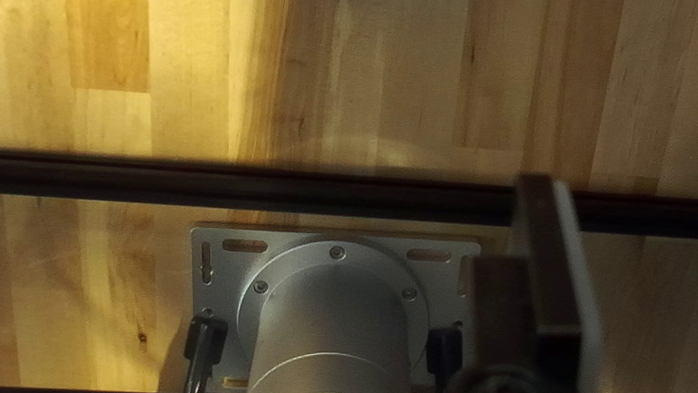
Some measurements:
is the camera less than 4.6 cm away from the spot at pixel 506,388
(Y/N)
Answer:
N.
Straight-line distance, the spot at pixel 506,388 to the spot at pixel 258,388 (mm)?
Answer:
396 mm.
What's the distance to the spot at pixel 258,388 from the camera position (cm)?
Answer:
48.5 cm.
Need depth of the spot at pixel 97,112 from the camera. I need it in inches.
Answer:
23.1 in.
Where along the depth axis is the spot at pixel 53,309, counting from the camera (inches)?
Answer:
25.2 in.
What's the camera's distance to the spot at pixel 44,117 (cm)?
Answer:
58.8 cm.
